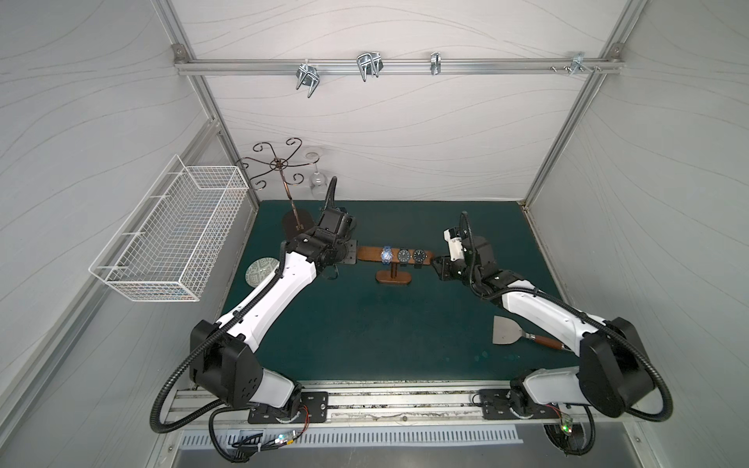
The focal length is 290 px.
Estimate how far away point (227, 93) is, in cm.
89.4
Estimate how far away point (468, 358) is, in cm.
83.5
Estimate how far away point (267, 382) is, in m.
0.54
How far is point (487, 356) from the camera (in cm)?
83.6
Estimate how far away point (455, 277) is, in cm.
76.5
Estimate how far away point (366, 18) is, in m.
0.76
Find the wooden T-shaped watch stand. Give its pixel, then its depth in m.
(364, 253), 0.892 m
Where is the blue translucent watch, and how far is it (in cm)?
(386, 255), 87.0 cm
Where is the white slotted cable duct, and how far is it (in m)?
(223, 439), 0.712 m
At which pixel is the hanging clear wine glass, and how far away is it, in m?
(318, 181), 0.992 m
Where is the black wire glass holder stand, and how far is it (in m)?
(298, 223), 1.113 m
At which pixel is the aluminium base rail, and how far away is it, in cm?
(359, 405), 76.4 cm
